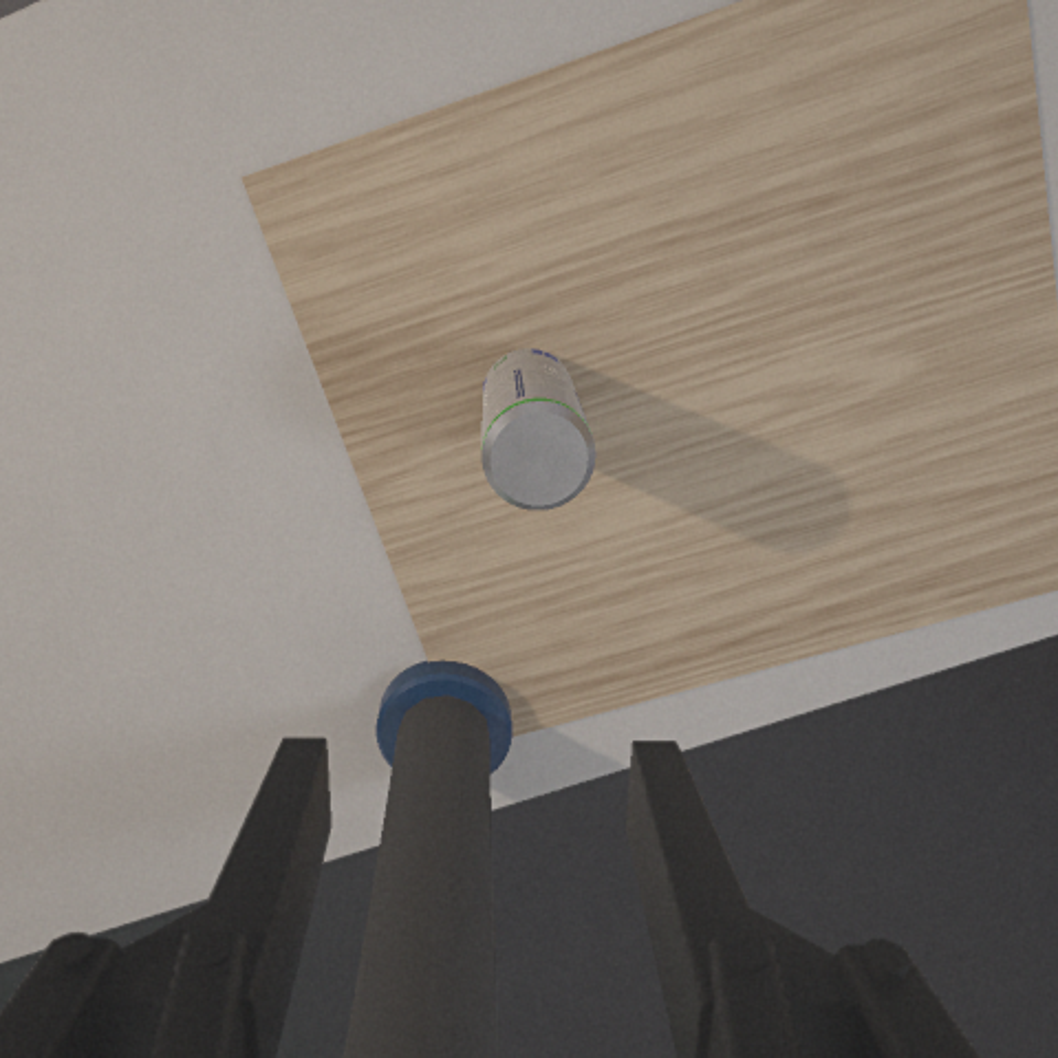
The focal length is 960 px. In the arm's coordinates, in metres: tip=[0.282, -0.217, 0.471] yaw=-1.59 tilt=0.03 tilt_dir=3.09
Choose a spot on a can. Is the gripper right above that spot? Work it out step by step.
Can: at (534, 433)
Where the gripper would land: (484, 324)
Error right in the picture ≈ 0.024 m
Error up in the picture ≈ -0.027 m
Picture right, in the arm's axes = (cos(yaw), sin(yaw)) = (cos(-1.59), sin(-1.59)) = (-0.019, -1.000)
Picture up, in the arm's axes = (-sin(yaw), cos(yaw)) = (1.000, -0.019)
Move = error right · picture right + error up · picture up = 0.024 · (-0.019, -1.000) + (-0.027) · (1.000, -0.019) = (-0.027, -0.023) m
Target = tip + move = (0.282, -0.217) + (-0.027, -0.023) = (0.255, -0.240) m
Length of the move = √((-0.027)² + (-0.023)²) = 0.035 m
Lined up (within 0.02 m)? 0.035 ≥ 0.02, so no
